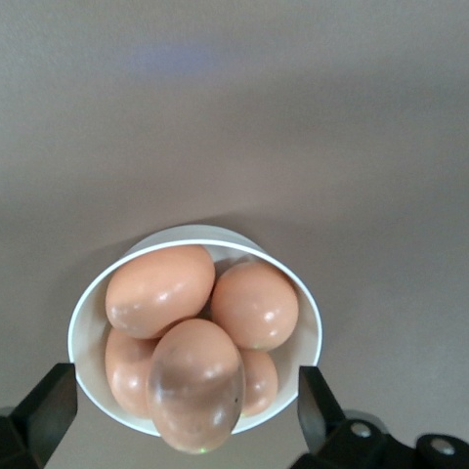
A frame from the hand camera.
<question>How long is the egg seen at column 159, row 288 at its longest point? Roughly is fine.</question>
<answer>5 cm end to end.</answer>
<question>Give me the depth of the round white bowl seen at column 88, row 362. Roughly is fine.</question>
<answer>It's roughly 19 cm from the lens.</answer>
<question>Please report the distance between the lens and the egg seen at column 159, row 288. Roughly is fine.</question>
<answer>I'd say 16 cm.</answer>
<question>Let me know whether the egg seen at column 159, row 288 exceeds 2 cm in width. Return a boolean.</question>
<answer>true</answer>
